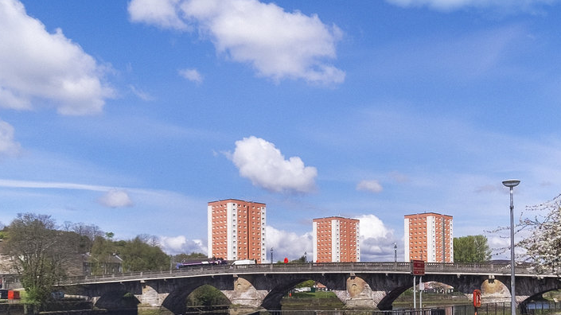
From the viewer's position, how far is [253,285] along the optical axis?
72322 mm

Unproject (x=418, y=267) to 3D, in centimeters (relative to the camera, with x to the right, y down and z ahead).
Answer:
(426, 349, 2275)

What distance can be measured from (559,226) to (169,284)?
5640cm

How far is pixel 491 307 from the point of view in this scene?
53.3 metres

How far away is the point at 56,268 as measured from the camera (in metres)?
67.8

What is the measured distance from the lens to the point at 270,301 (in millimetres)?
73692

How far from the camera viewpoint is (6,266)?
241ft

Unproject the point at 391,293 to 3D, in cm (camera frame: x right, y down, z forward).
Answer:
(963, 1207, 6379)

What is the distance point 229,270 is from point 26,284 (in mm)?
20669

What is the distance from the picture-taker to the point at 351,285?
215ft

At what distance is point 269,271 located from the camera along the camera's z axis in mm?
70553

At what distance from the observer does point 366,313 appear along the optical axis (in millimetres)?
57803

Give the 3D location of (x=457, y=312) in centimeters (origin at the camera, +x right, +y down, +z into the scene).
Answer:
(708, 632, 2950)

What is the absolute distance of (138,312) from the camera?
3003 inches
